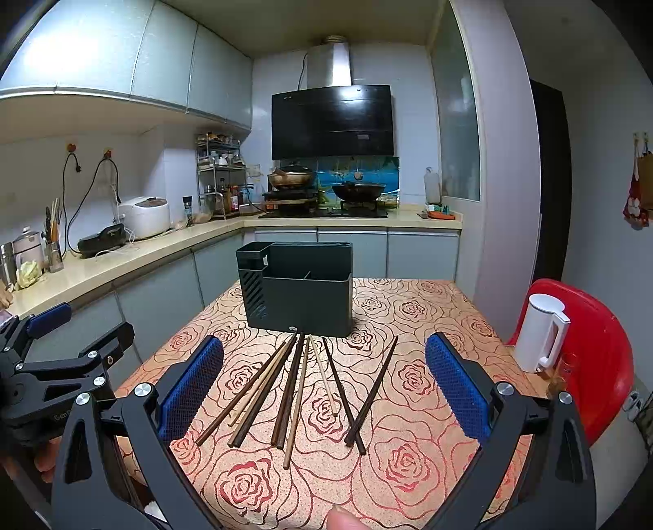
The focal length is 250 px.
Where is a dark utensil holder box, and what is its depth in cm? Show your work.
Pixel: (293, 285)
Edge pixels: (293, 330), (295, 242)
Apparent size = sqrt((295 - 293)^2 + (330 - 242)^2) = 88 px
True size: about 16.6 cm
Depth = focal length * true size / apparent size = 250 * 16.6 / 88 = 47.2 cm
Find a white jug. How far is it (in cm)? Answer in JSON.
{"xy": [527, 354], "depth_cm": 55.6}
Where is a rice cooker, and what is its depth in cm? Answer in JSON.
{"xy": [143, 216], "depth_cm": 97.1}
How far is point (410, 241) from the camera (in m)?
1.213
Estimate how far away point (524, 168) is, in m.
0.733
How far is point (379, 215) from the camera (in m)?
1.344
